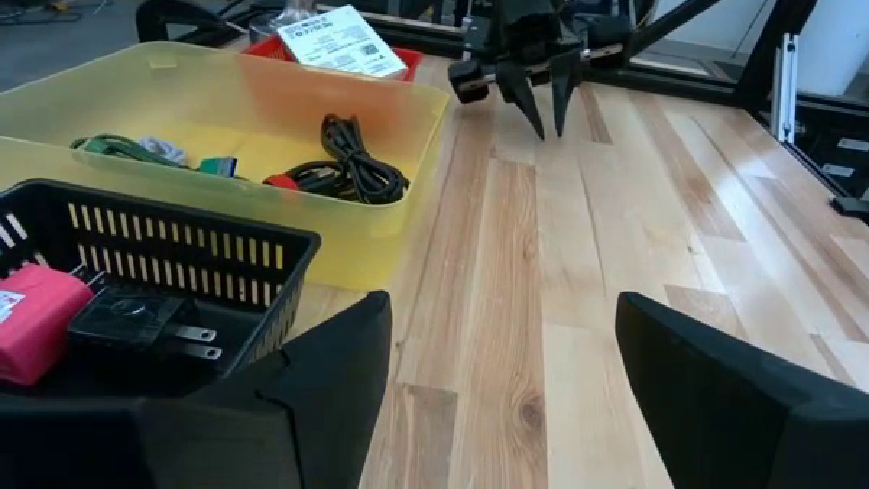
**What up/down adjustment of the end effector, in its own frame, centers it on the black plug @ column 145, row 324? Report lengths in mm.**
Down 50 mm.

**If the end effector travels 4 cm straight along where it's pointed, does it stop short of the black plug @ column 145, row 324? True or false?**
True.

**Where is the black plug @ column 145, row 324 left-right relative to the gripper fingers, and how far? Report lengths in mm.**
Left 149 mm.

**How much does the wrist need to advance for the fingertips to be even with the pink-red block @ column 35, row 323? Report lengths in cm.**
7.3 cm.

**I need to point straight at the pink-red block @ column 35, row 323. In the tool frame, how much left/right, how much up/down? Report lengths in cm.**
Left 19.2 cm, then down 4.7 cm.

